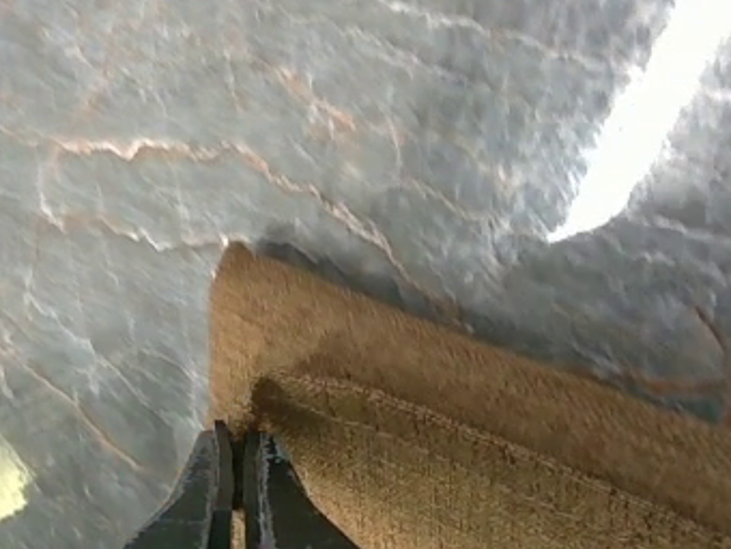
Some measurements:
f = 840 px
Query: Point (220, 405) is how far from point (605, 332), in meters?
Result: That's roughly 0.084 m.
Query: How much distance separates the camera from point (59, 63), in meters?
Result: About 0.197 m from the camera.
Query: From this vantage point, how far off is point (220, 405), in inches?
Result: Maybe 7.0 in.
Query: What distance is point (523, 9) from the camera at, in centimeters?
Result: It's about 12.6 cm away.
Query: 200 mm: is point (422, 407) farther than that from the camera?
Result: No.
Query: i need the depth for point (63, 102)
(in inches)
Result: Point (63, 102) sits about 7.9 in away.
